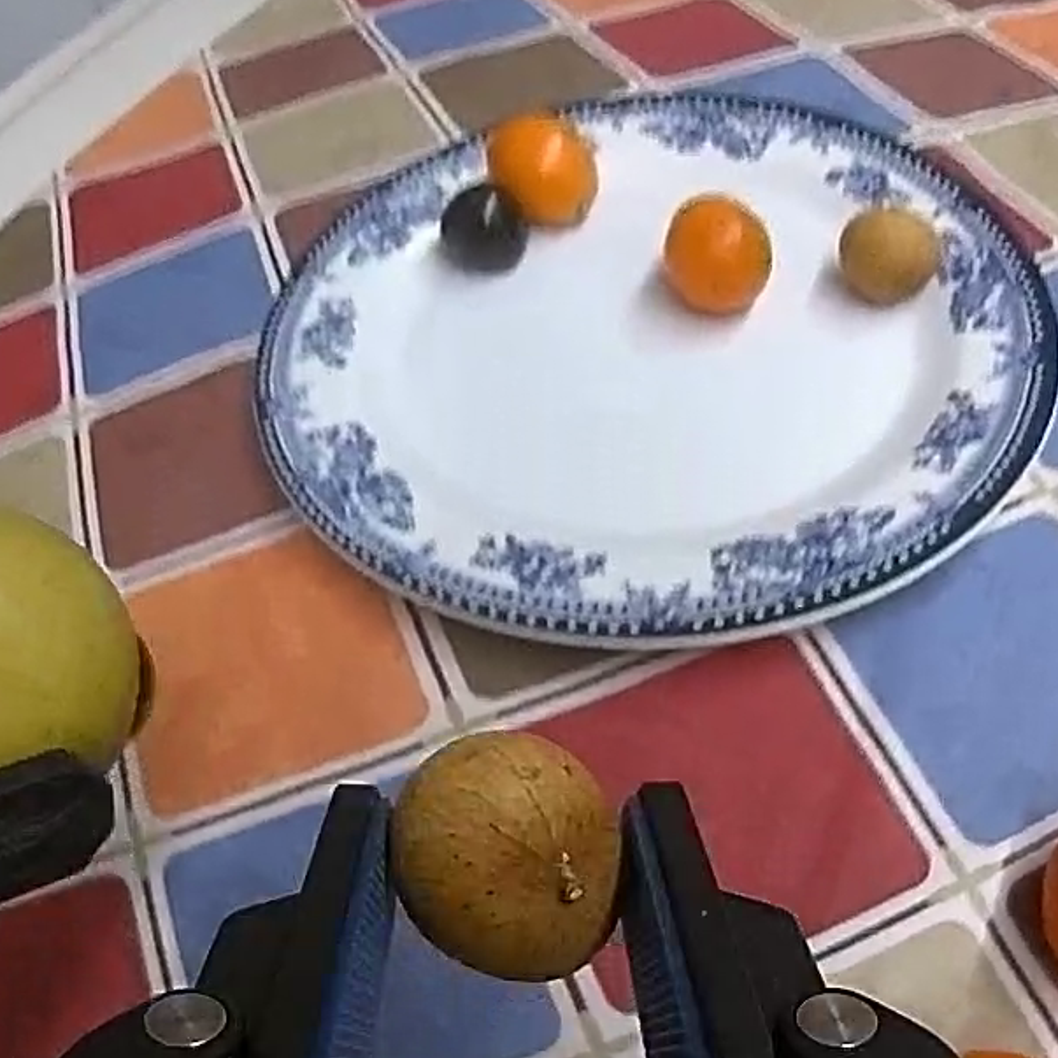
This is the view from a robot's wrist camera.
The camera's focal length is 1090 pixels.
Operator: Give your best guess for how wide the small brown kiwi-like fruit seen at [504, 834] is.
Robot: My estimate is 2.4 centimetres.
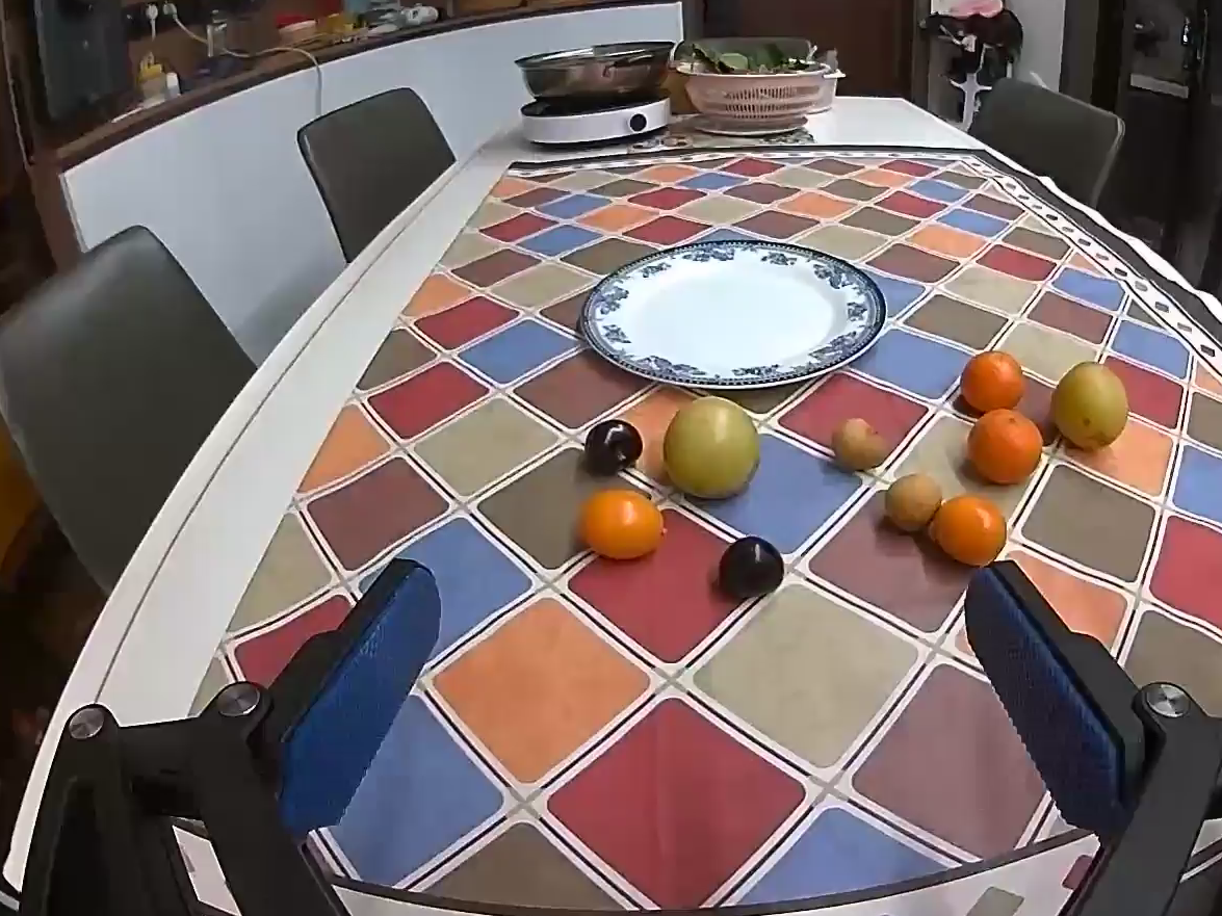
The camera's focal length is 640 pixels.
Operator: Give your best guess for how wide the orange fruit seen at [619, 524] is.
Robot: My estimate is 3.8 centimetres.
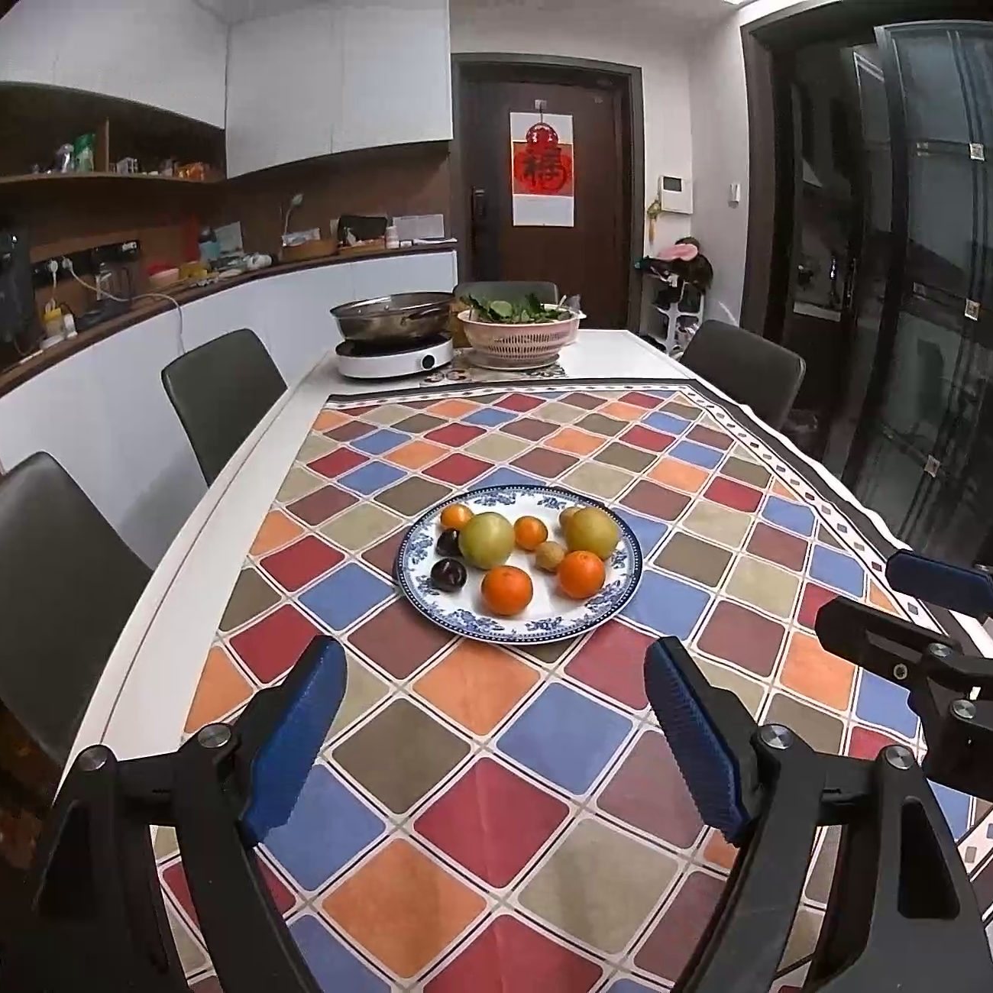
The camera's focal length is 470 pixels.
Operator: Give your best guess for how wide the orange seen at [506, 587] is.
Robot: My estimate is 4.0 centimetres.
